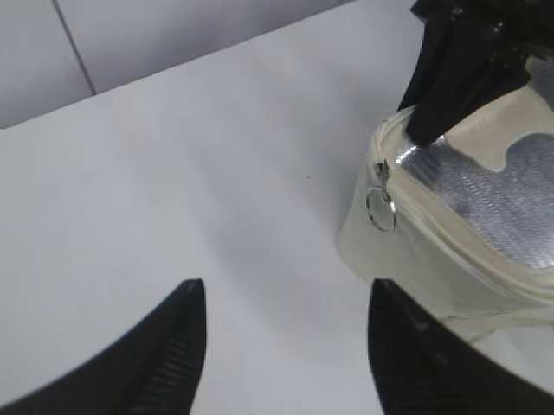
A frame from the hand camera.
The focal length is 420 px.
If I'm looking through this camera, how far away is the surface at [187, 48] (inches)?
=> 19.4in.
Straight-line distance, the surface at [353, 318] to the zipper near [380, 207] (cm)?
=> 10.3cm.
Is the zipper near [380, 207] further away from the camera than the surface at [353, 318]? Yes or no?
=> No.
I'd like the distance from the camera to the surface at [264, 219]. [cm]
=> 35.8cm.
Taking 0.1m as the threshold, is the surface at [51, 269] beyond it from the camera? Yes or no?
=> Yes.
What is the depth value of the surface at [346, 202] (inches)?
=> 14.6in.
